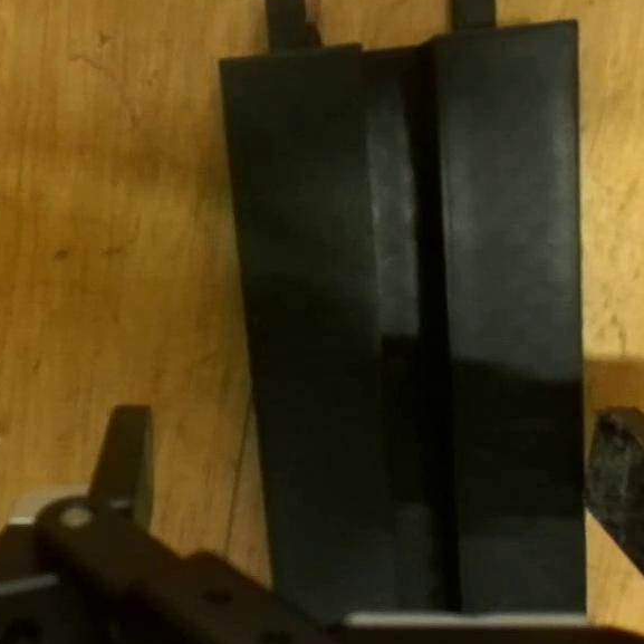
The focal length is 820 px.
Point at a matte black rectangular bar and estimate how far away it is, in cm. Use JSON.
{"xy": [506, 70], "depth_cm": 14.2}
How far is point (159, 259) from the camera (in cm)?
17.1
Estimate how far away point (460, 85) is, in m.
0.14
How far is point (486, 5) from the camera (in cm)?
15.5
